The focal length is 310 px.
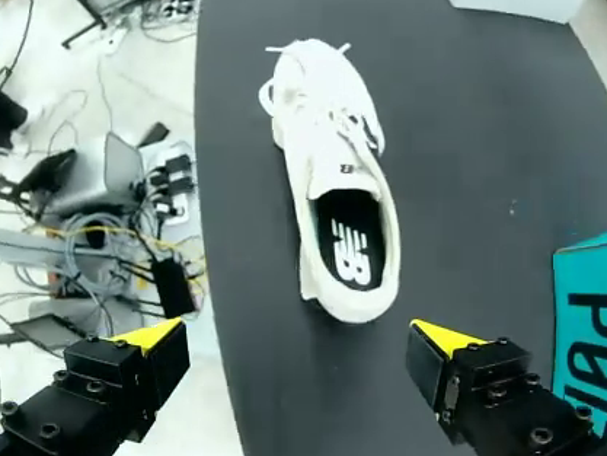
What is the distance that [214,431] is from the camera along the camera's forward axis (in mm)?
988

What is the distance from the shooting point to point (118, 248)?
37.83 inches

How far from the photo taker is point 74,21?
4.420 ft

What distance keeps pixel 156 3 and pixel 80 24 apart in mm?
662

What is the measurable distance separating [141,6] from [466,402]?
2.113m

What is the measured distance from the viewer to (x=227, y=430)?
3.232 ft

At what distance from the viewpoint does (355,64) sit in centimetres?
34.0

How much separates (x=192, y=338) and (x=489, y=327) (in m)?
0.929

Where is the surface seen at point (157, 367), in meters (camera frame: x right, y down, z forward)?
(-0.048, 0.047, 0.086)

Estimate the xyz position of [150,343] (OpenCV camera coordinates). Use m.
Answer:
(-0.050, 0.038, 0.088)

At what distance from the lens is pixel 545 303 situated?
0.285 m

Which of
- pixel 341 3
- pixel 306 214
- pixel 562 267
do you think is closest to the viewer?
pixel 306 214

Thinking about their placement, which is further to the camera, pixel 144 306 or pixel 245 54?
pixel 144 306

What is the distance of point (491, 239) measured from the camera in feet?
0.990

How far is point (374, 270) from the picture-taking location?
262 millimetres

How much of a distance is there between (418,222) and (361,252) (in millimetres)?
87

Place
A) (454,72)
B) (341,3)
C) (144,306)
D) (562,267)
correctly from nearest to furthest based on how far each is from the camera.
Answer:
(562,267) < (454,72) < (341,3) < (144,306)

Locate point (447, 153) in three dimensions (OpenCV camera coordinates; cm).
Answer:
(16.5, -8.4, 31.8)

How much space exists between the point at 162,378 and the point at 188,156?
1022 millimetres

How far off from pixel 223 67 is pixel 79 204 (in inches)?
33.16

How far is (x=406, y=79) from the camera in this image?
0.333 m

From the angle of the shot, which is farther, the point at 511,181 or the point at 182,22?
the point at 182,22

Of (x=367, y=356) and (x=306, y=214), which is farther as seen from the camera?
(x=367, y=356)
